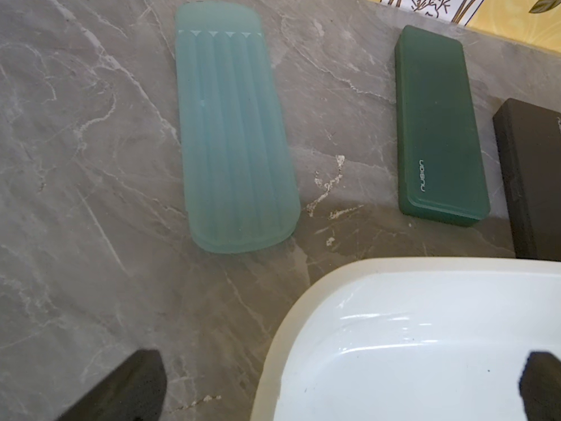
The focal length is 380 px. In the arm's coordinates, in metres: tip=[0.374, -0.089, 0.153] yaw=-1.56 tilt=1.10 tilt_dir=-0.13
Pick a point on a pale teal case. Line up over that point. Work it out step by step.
Pale teal case: pixel (237, 134)
Where the gripper would land: (267, 409)
Offset right in the picture ≈ -0.041 m
Offset up in the picture ≈ 0.172 m
Picture right, in the arm's axes = (cos(yaw), sin(yaw)) = (cos(-1.56), sin(-1.56)) = (0.011, -1.000)
Picture up, in the arm's axes = (-sin(yaw), cos(yaw)) = (1.000, 0.011)
Move = offset right × picture right + offset up × picture up = -0.041 × (0.011, -1.000) + 0.172 × (1.000, 0.011) = (0.172, 0.043) m
Target = tip + move = (0.374, -0.089) + (0.172, 0.043) = (0.546, -0.046) m
Distance to move = √(0.172² + 0.043²) = 0.177 m
Lined up before moving (within 0.02 m)? 0.177 ≥ 0.02, so no
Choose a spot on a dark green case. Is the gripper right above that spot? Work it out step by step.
Dark green case: pixel (440, 129)
Where the gripper would land: (267, 409)
Offset right in the picture ≈ 0.128 m
Offset up in the picture ≈ 0.197 m
Picture right, in the arm's axes = (cos(yaw), sin(yaw)) = (cos(-1.56), sin(-1.56)) = (0.011, -1.000)
Picture up, in the arm's axes = (-sin(yaw), cos(yaw)) = (1.000, 0.011)
Move = offset right × picture right + offset up × picture up = 0.128 × (0.011, -1.000) + 0.197 × (1.000, 0.011) = (0.198, -0.126) m
Target = tip + move = (0.374, -0.089) + (0.198, -0.126) = (0.572, -0.215) m
Distance to move = √(0.198² + (-0.126)²) = 0.235 m
Lined up (within 0.02 m)? 0.235 ≥ 0.02, so no
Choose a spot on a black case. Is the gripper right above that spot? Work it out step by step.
Black case: pixel (547, 188)
Where the gripper would land: (267, 409)
Offset right in the picture ≈ 0.226 m
Offset up in the picture ≈ 0.157 m
Picture right, in the arm's axes = (cos(yaw), sin(yaw)) = (cos(-1.56), sin(-1.56)) = (0.011, -1.000)
Picture up, in the arm's axes = (-sin(yaw), cos(yaw)) = (1.000, 0.011)
Move = offset right × picture right + offset up × picture up = 0.226 × (0.011, -1.000) + 0.157 × (1.000, 0.011) = (0.159, -0.224) m
Target = tip + move = (0.374, -0.089) + (0.159, -0.224) = (0.533, -0.313) m
Distance to move = √(0.159² + (-0.224)²) = 0.275 m
Lined up (within 0.02 m)? 0.275 ≥ 0.02, so no
